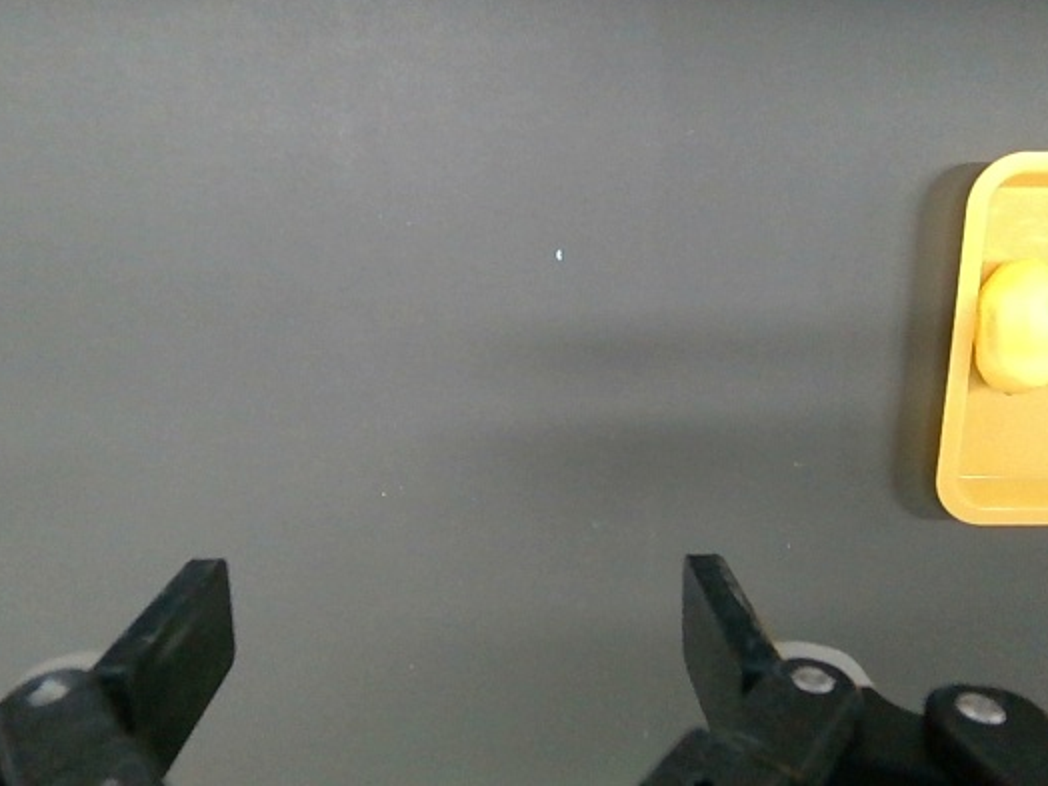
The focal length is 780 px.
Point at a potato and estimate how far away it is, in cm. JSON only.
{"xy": [1023, 325], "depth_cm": 50.3}
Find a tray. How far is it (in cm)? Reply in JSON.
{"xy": [983, 487], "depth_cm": 57.0}
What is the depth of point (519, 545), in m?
0.583
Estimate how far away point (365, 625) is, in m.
0.596
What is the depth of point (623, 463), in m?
0.571
